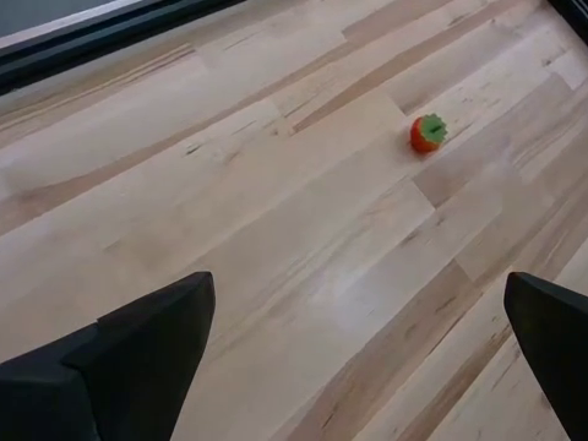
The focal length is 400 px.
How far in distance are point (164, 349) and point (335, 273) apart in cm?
25.5

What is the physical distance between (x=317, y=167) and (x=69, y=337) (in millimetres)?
298

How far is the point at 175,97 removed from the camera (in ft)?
1.130

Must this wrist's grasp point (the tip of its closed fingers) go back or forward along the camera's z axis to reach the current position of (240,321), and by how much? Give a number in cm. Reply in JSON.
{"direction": "forward", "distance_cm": 19.4}

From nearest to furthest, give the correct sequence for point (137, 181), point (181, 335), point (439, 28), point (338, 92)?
point (181, 335), point (137, 181), point (338, 92), point (439, 28)

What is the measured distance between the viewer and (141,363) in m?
0.076

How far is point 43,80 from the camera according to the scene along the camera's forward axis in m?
0.323

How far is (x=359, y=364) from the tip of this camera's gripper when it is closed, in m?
0.226

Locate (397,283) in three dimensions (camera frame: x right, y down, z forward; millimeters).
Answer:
(91, 55, 340)

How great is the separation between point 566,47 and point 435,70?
228 millimetres

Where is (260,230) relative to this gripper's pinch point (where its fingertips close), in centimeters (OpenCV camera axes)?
(-4.6, -1.2, 21.8)

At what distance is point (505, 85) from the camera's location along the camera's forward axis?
1.466ft

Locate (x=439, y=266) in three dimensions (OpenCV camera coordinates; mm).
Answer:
(133, 42, 354)

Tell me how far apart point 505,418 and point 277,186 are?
0.280 metres

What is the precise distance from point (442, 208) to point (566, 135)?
0.216m

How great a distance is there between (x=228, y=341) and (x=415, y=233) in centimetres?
18.9

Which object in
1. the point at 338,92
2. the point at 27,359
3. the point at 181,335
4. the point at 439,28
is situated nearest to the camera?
the point at 27,359

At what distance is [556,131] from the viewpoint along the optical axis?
0.444m

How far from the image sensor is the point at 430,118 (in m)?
0.367

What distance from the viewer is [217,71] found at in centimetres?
36.1

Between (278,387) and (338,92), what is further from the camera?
(338,92)

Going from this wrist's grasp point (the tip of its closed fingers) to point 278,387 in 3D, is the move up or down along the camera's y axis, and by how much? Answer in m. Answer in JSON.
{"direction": "down", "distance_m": 0.103}

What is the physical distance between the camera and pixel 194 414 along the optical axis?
10.89 inches

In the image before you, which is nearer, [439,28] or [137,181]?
[137,181]

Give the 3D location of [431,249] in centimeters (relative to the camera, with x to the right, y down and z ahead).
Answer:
(12.8, 2.7, 35.8)

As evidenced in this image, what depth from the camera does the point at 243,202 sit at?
1.083ft

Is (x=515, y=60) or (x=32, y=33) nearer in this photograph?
(x=32, y=33)
